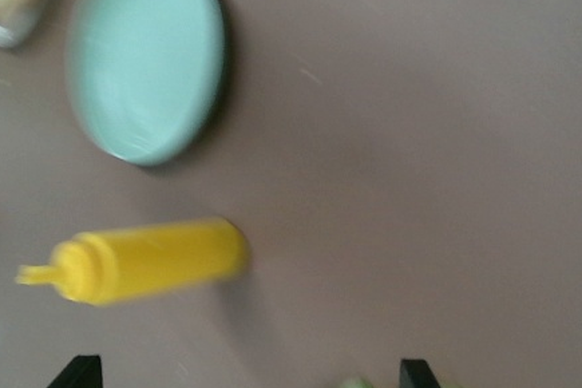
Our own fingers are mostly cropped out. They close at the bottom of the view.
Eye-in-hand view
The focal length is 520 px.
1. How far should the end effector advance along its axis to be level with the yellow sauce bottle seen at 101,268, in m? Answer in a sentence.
The forward offset of the yellow sauce bottle seen at 101,268 from the gripper's fingertips along the gripper's axis is 0.171 m.
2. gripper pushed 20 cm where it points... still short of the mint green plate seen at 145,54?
Yep
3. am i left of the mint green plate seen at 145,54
Nope
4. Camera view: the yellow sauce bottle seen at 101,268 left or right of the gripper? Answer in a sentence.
Measured against the claw, the yellow sauce bottle seen at 101,268 lies left.
